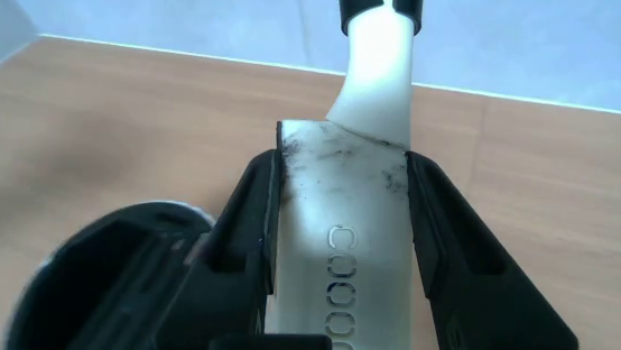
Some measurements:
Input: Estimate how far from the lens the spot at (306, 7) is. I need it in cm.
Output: 54.9
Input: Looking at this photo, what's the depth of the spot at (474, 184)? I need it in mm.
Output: 462
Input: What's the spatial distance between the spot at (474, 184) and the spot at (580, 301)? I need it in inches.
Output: 6.5
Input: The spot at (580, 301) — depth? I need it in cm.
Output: 35.0
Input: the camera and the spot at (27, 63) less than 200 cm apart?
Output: yes
